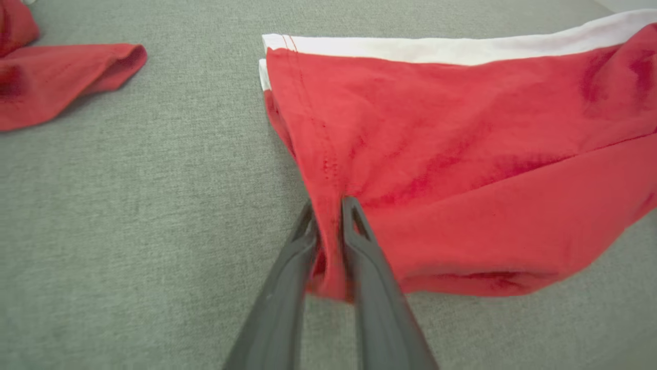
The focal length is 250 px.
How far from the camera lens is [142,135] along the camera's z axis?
0.12 m

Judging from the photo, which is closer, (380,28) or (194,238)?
(194,238)

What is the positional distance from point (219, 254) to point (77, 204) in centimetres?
6.8

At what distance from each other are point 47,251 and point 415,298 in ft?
0.53

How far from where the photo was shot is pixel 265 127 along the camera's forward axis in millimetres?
136

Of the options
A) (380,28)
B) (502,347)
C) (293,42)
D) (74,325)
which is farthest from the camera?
(380,28)

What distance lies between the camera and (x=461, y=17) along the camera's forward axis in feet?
0.75

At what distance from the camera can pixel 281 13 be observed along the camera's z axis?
191mm

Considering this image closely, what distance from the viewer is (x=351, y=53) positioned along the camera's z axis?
159 millimetres

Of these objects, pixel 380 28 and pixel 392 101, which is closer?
pixel 392 101

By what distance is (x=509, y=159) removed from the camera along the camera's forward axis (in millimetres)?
142

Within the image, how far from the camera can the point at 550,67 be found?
173 mm

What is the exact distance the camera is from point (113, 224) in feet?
0.35

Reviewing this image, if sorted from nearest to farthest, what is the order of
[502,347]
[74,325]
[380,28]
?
[74,325] < [502,347] < [380,28]

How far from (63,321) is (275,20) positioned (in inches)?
8.14

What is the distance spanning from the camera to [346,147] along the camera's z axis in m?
0.12

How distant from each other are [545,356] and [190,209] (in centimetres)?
18.9

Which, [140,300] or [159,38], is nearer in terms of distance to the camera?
[140,300]

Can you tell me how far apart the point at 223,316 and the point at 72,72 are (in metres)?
0.14

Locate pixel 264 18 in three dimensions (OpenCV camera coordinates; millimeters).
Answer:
(-46, -119, 186)

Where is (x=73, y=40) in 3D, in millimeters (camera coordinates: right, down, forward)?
(-165, -90, 156)

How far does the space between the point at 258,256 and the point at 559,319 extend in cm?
16.0

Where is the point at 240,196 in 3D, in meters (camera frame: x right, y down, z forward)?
(-0.040, 0.009, 0.119)
